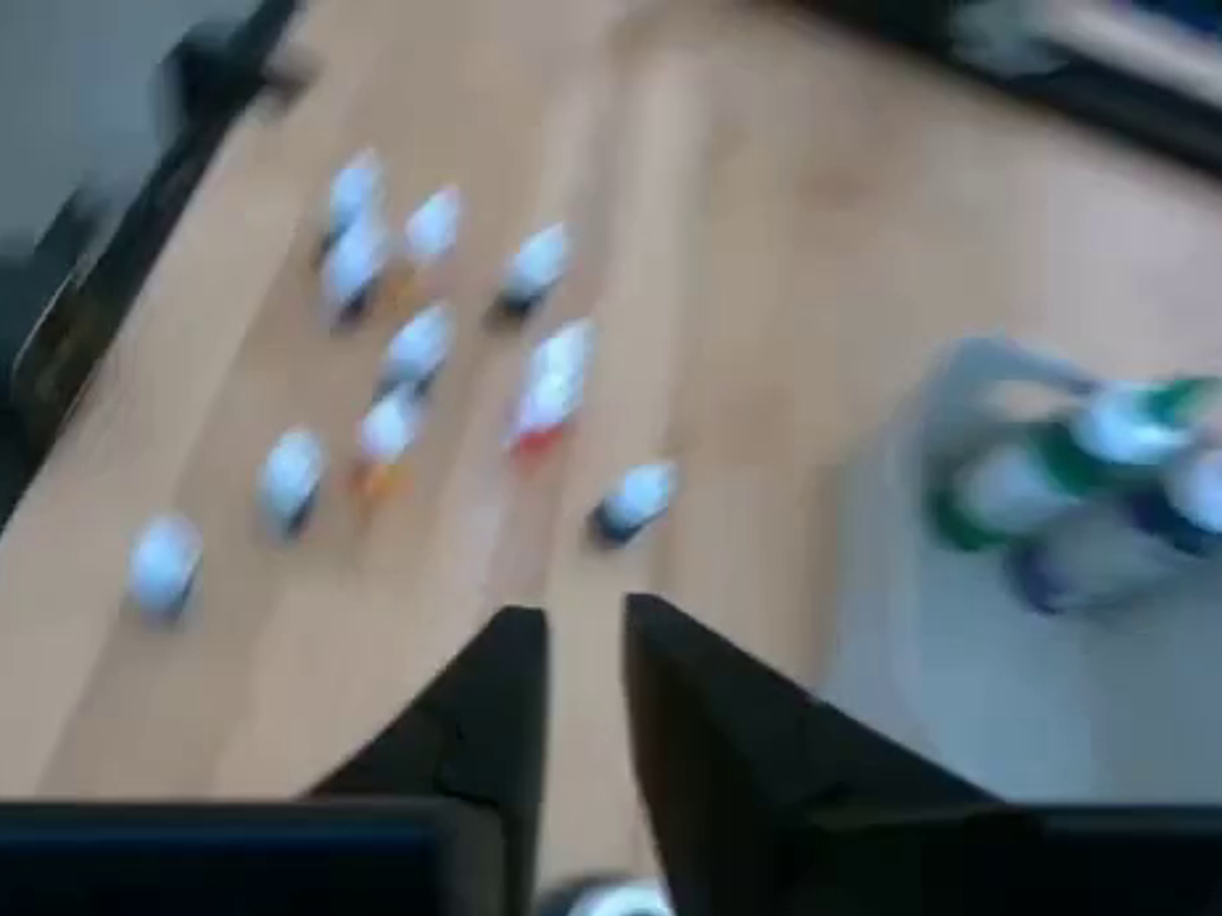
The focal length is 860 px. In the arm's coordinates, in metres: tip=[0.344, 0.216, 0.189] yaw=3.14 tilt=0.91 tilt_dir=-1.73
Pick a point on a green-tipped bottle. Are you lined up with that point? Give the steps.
Green-tipped bottle: at (1093, 447)
Spot straight below the gripper: (417, 844)
Offset right in the picture ≈ 0.231 m
Offset up in the picture ≈ 0.130 m
Picture right, in the arm's axes = (cos(yaw), sin(yaw)) = (cos(3.14), sin(3.14)) = (-1.000, 0.002)
Picture up, in the arm's axes = (-sin(yaw), cos(yaw)) = (-0.002, -1.000)
Move = offset right × picture right + offset up × picture up = 0.231 × (-1.000, 0.002) + 0.130 × (-0.002, -1.000) = (-0.231, -0.130) m
New position = tip + move = (0.344, 0.216) + (-0.231, -0.130) = (0.113, 0.086) m
Distance to move = √((-0.231)² + (-0.130)²) = 0.265 m
Lined up (within 0.02 m)? 0.265 ≥ 0.02, so no
